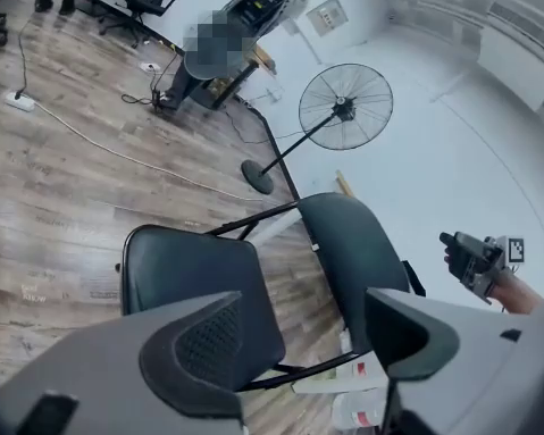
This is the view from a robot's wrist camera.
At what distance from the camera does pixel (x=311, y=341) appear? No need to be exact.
~42 in

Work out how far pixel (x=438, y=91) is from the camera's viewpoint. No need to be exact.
~44 in

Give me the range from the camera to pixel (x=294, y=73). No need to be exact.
~94 in

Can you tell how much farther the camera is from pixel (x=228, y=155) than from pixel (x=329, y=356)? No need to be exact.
~20 in

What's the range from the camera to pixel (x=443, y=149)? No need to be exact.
~44 in

